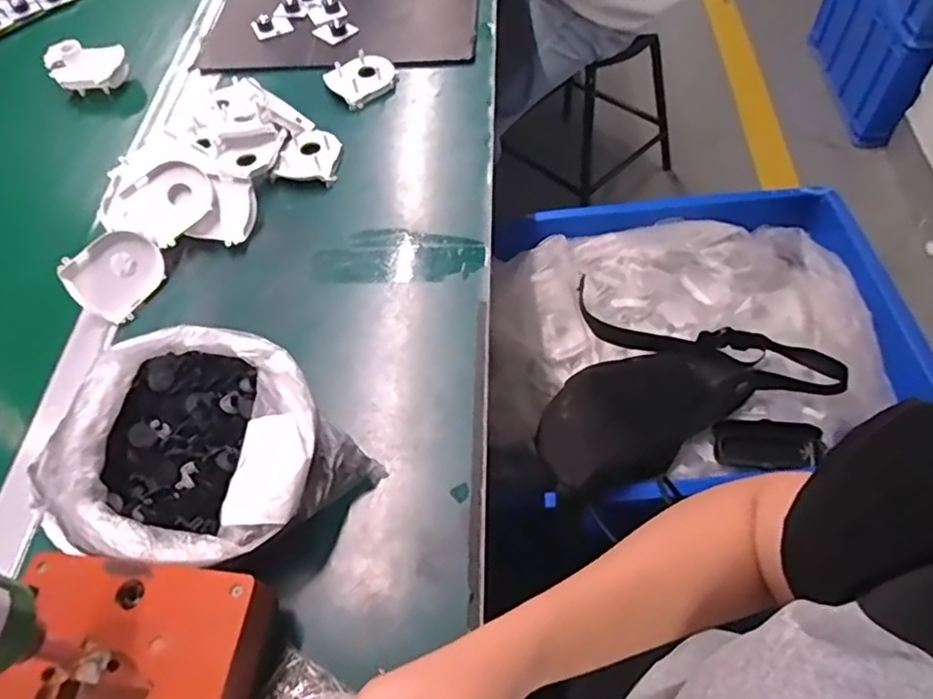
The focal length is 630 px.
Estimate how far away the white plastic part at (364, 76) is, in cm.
76.6
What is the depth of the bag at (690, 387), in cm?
75.0
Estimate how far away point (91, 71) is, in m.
0.77
